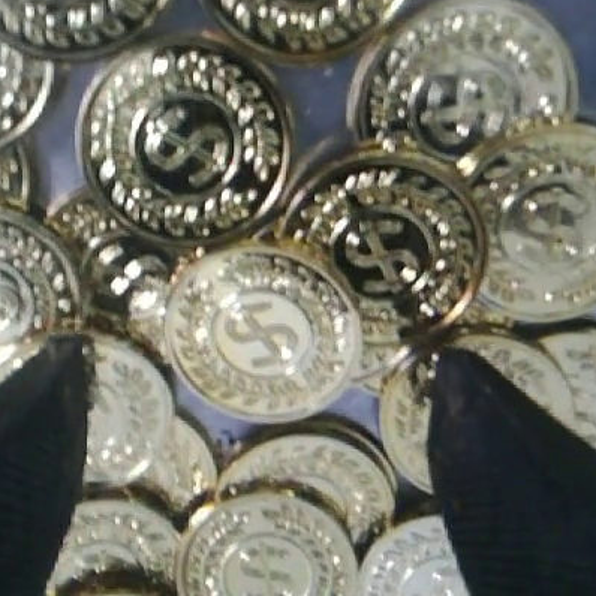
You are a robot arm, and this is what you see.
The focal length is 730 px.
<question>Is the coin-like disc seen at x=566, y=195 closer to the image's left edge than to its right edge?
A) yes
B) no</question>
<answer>B</answer>
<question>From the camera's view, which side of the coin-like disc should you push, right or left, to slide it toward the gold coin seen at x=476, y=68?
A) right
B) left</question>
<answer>A</answer>
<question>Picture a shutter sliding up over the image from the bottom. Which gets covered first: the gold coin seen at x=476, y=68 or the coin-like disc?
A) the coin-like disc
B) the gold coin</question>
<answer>A</answer>
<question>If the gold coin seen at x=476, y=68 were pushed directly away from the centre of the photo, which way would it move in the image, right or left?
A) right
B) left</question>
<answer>A</answer>
